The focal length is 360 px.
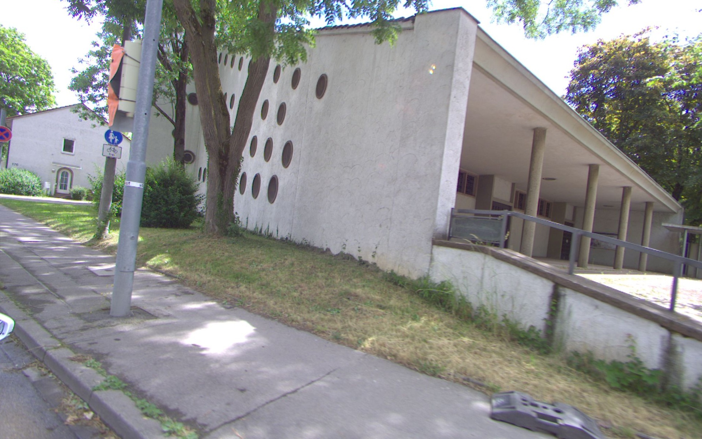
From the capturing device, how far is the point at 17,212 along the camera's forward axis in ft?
51.9

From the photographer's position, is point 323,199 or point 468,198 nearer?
point 323,199

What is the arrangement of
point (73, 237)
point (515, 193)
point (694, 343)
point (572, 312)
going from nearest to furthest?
point (694, 343)
point (572, 312)
point (73, 237)
point (515, 193)

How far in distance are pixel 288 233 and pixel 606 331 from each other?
8.87 meters

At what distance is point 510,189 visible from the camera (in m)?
18.3

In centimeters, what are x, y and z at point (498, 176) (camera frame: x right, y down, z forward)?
(698, -241, 1723)

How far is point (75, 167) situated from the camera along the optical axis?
111ft

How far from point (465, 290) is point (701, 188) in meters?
25.6

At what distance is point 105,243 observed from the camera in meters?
9.02

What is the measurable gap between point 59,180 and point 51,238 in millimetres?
30619

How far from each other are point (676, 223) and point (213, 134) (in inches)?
1031

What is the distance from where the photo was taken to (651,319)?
10.9 feet

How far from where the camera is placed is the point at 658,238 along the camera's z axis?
22032 mm

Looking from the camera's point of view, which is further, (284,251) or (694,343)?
(284,251)

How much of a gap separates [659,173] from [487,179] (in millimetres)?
14611

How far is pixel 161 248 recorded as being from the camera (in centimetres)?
814

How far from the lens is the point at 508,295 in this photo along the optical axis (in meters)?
4.60

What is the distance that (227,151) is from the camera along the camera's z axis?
914 centimetres

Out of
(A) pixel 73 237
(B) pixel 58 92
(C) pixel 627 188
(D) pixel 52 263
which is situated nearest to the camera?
(D) pixel 52 263

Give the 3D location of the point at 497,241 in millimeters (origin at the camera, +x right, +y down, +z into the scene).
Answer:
(2067, 174, 5158)

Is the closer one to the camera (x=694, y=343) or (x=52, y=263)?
(x=694, y=343)

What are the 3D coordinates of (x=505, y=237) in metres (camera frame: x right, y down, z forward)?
(2.17, 0.12, 5.11)

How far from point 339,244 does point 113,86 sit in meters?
5.31
